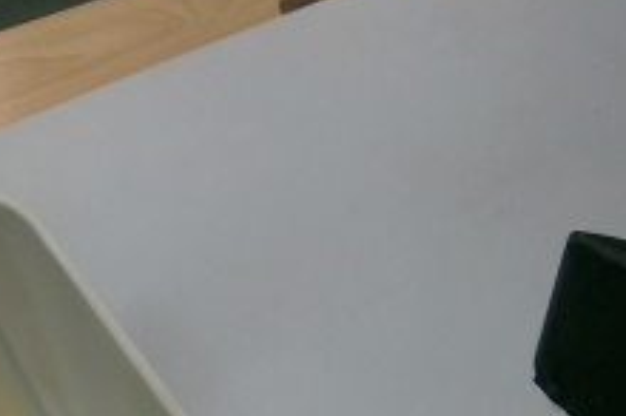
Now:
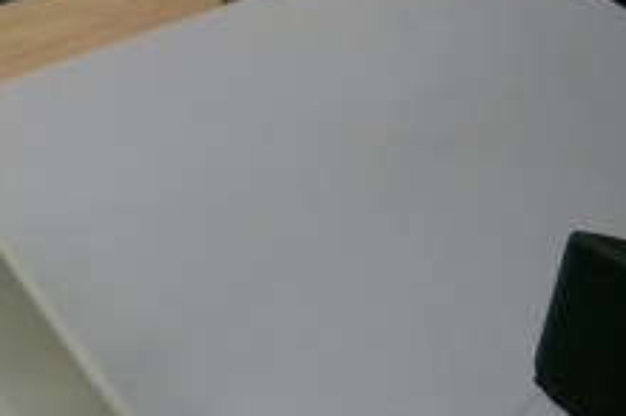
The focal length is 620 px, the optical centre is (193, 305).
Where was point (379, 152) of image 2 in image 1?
[455, 176]
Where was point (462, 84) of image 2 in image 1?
[537, 98]
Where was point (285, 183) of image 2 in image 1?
[360, 212]
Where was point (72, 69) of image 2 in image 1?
[134, 88]
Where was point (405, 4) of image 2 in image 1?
[473, 9]
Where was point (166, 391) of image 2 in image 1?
out of view
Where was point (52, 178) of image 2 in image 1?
[121, 208]
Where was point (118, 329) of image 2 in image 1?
[197, 375]
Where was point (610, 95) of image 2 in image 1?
out of view
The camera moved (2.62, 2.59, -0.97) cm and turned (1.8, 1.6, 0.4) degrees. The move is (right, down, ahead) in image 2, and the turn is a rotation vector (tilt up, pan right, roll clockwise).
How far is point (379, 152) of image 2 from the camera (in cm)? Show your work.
Match in image 1: (455, 176)
Lens distortion: small
With the camera's turn undone = (455, 176) rotated by (-1.8, -1.6, -0.4) degrees = (433, 196)
Parallax in x = 433 - 379 = 54 px
Pixels from centre = 433 - 193 = 240 px
Depth = (focal length * move right - pixels from centre * move ahead) / parallax = (620 * 2.62 - 240 * (-0.97)) / 54 = (1624.4 - (-232.8)) / 54 = 1857.2 / 54 = 34.4 cm
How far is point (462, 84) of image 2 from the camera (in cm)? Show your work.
Match in image 1: (537, 98)
Lens distortion: small
With the camera's turn undone = (537, 98) rotated by (-1.8, -1.6, -0.4) degrees = (510, 120)
Parallax in x = 510 - 462 = 48 px
Pixels from centre = 510 - 193 = 317 px
Depth = (focal length * move right - pixels from centre * move ahead) / parallax = (620 * 2.62 - 317 * (-0.97)) / 48 = (1624.4 - (-307.49)) / 48 = 1931.89 / 48 = 40.2 cm
